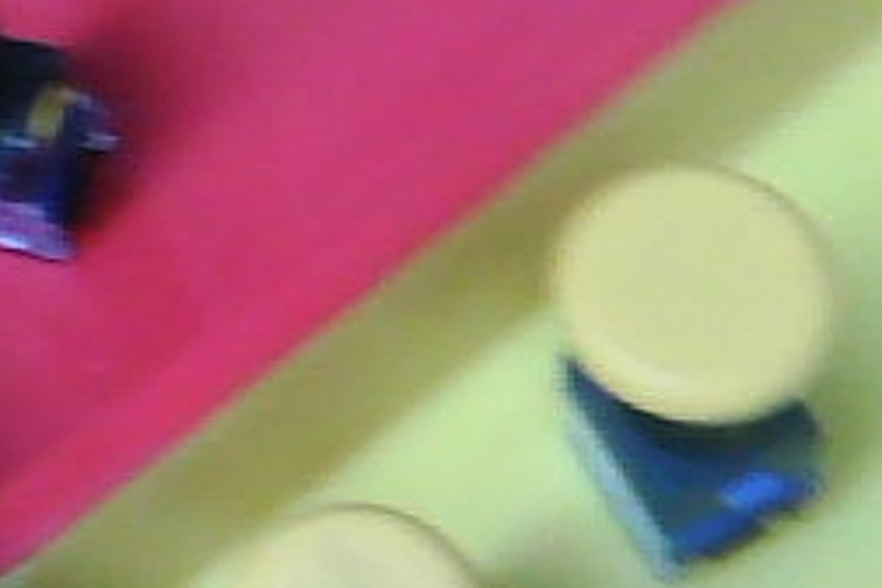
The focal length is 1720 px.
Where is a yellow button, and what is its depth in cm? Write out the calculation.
Pixel: (694, 285)
Edge pixels: (558, 294), (834, 294)
Size in pixels = 834 - 558 = 276 px
Real size ~ 3.7 cm
Distance = focal length * real size / size in pixels = 1720 * 3.7 / 276 = 23.1 cm
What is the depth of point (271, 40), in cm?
36.0
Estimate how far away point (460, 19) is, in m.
0.35
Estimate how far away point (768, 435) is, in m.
0.27
